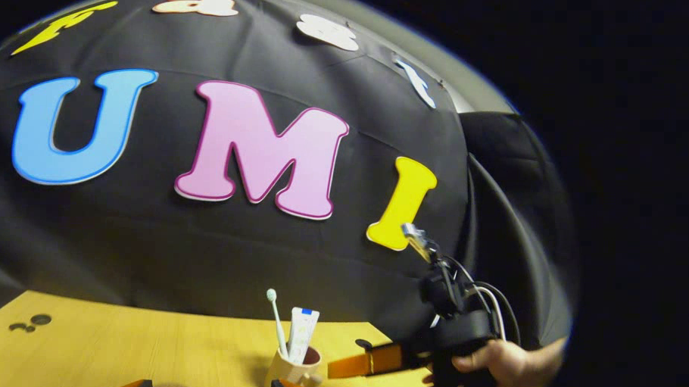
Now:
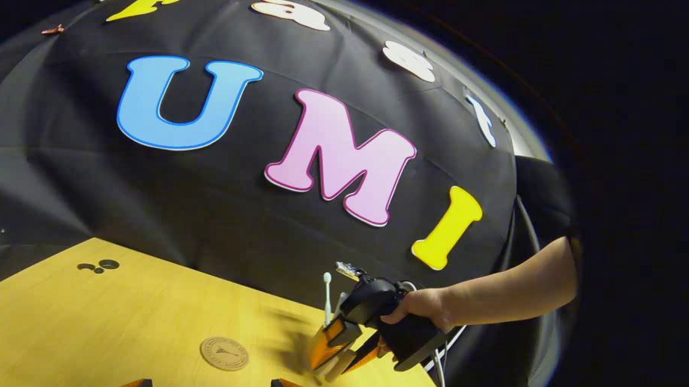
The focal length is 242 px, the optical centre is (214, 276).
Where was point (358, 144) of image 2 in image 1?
[279, 131]
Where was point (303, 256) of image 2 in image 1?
[245, 270]
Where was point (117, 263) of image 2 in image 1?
[50, 317]
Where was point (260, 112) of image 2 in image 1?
[161, 118]
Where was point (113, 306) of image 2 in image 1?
[48, 367]
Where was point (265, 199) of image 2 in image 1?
[185, 217]
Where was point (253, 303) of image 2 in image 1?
[202, 330]
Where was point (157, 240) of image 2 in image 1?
[86, 282]
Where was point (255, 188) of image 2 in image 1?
[171, 207]
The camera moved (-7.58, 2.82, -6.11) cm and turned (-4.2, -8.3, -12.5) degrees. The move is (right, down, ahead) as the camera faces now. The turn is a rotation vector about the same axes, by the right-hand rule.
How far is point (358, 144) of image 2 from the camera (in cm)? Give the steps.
Same point in image 1: (279, 131)
Lens distortion: too large to triangulate
Depth by eye ≈ 42.4 cm
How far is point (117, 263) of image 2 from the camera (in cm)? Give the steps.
Same point in image 1: (50, 317)
Lens distortion: too large to triangulate
Depth by eye ≈ 58.6 cm
